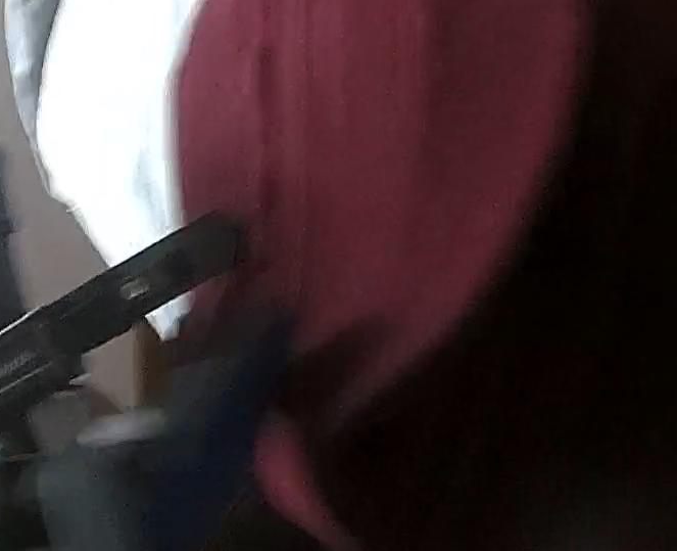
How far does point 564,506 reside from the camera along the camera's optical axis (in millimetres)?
143

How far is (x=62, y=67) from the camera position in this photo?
623 mm

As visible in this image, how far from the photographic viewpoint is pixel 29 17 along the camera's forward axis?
658 millimetres

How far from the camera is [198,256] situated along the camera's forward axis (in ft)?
0.60

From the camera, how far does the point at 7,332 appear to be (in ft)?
0.58

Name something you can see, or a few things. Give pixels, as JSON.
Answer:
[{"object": "pants", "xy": [419, 139]}]

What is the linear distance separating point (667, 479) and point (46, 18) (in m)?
0.78

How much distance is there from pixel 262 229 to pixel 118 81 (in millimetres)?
354

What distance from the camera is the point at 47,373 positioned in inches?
7.02

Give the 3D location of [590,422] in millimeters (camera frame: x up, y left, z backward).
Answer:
(-35, -54, -131)

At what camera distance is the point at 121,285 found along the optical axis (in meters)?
0.17

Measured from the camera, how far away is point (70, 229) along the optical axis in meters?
1.27

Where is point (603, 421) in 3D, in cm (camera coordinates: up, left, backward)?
(-3.4, -5.6, -12.8)
